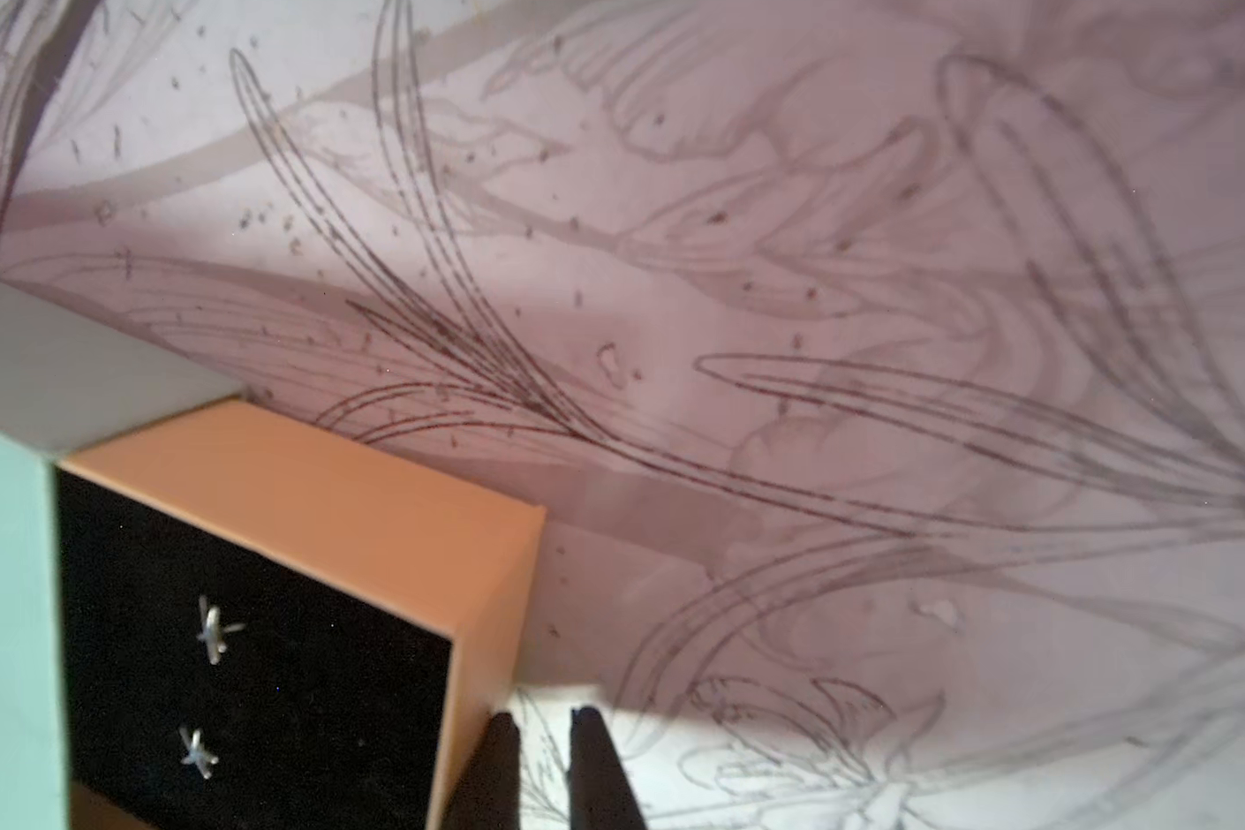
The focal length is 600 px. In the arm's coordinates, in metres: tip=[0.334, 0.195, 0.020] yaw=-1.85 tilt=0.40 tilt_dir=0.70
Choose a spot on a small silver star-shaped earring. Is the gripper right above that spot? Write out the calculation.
Small silver star-shaped earring: at (194, 758)
Where the gripper would land: (565, 698)
Error right in the picture ≈ -0.064 m
Error up in the picture ≈ -0.013 m
Picture right, in the arm's axes = (cos(yaw), sin(yaw)) = (cos(-1.85), sin(-1.85)) = (-0.276, -0.961)
Picture up, in the arm's axes = (-sin(yaw), cos(yaw)) = (0.961, -0.276)
Move = error right × picture right + error up × picture up = -0.064 × (-0.276, -0.961) + (-0.013) × (0.961, -0.276) = (0.005, 0.065) m
Goal = tip + move = (0.334, 0.195) + (0.005, 0.065) = (0.339, 0.260) m
Distance to move = √(0.005² + 0.065²) = 0.065 m
Lined up (within 0.02 m)? 0.065 ≥ 0.02, so no
